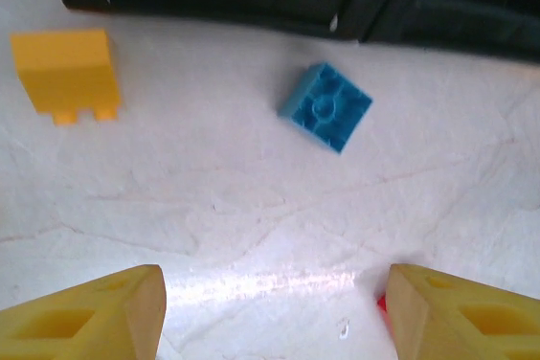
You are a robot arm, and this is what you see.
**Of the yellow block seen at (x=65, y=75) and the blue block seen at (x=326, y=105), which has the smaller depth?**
The yellow block

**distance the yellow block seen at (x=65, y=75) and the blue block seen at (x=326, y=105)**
~115 millimetres

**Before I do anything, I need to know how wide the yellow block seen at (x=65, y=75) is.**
~32 millimetres

